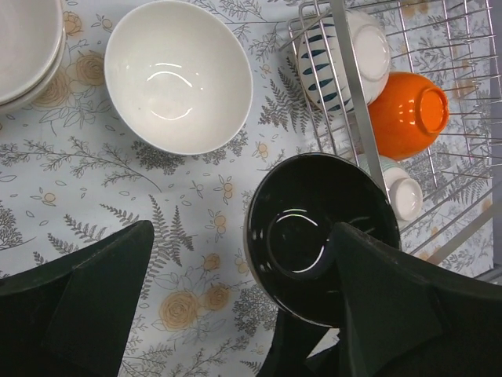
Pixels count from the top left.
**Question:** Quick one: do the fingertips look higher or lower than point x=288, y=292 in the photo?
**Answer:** higher

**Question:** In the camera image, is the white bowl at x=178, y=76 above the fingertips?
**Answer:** yes

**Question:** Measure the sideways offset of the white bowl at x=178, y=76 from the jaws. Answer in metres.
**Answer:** left: 0.061 metres

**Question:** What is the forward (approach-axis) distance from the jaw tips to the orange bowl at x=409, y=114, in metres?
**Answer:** 0.213 metres

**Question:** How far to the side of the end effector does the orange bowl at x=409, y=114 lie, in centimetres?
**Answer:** right: 18.9 centimetres

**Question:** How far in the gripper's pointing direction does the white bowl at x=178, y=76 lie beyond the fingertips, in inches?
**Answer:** 7.1 inches

